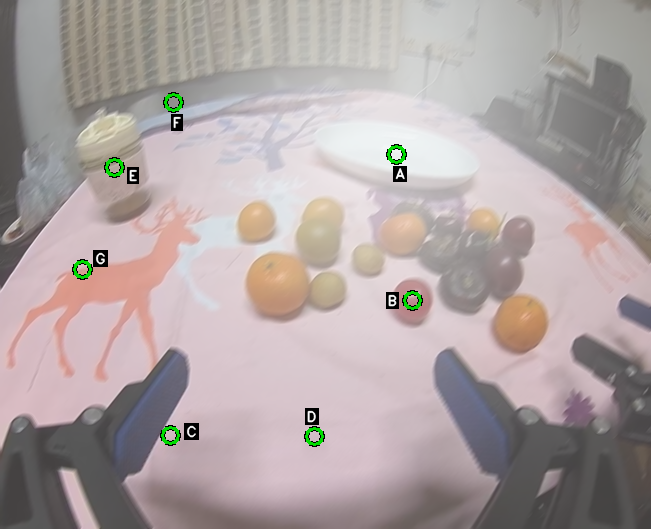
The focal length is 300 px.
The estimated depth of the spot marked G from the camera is 9 inches.
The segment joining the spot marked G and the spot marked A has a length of 19 inches.
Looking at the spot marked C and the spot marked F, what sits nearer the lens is the spot marked C.
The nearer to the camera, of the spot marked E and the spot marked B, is the spot marked B.
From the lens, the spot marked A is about 18 inches away.
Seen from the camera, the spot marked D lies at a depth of 6 inches.
